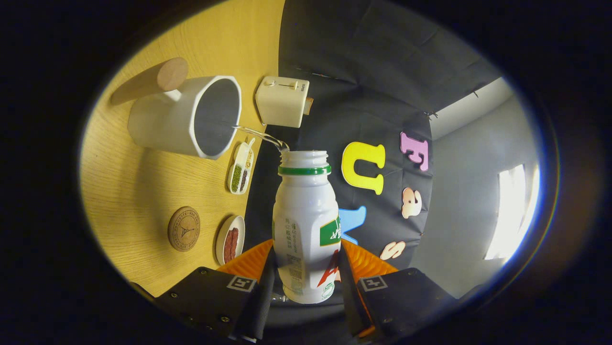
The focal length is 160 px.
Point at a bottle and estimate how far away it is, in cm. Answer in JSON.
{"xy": [307, 233], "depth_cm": 9.4}
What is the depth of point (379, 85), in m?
0.786
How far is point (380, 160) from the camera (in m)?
0.904
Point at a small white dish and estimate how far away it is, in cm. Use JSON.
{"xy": [234, 222], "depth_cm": 39.2}
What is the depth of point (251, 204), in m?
0.760
